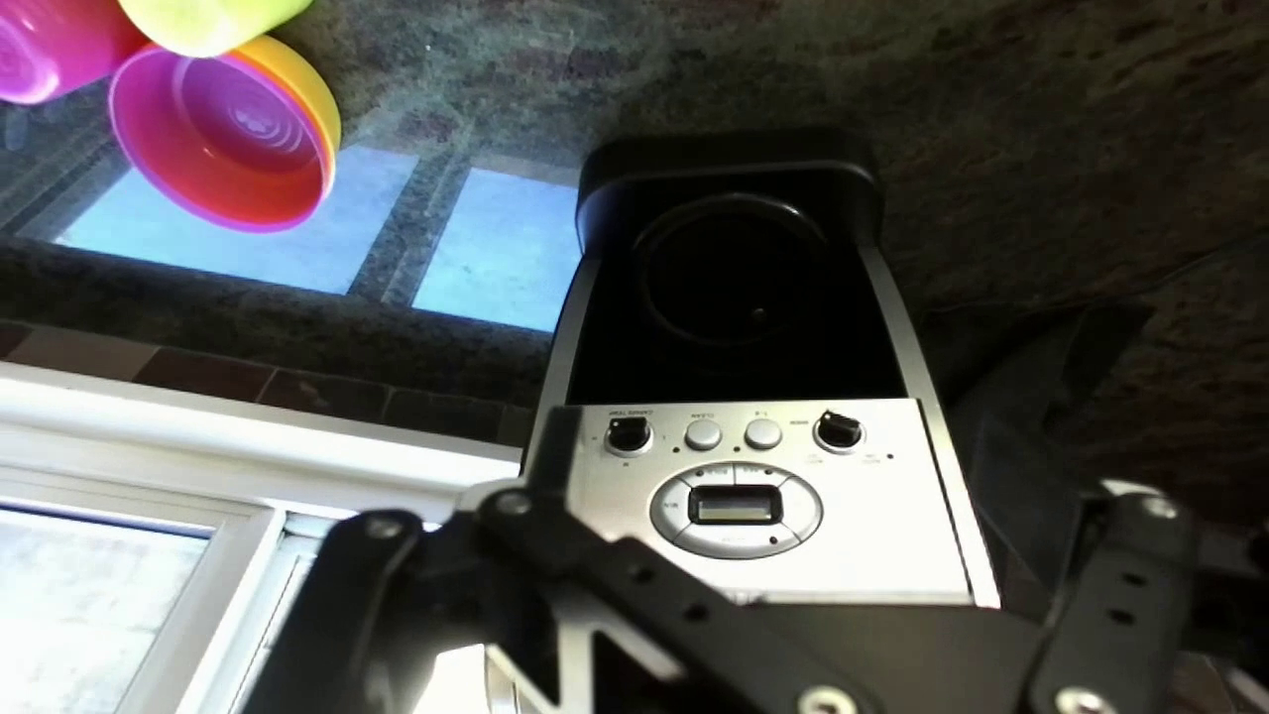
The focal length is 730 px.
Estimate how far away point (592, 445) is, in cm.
30.1
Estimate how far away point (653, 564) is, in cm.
9.3
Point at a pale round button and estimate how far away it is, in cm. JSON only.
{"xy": [702, 437], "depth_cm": 29.1}
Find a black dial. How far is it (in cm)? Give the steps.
Pixel: (839, 432)
Opposite edges: (815, 425), (860, 440)
Size in the image = √((860 - 815)² + (440 - 425)²) = 47 px
True size ≈ 1.8 cm
Distance = focal length · true size / size in the image = 730 · 1.8 / 47 = 28.0 cm
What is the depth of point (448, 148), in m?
0.49
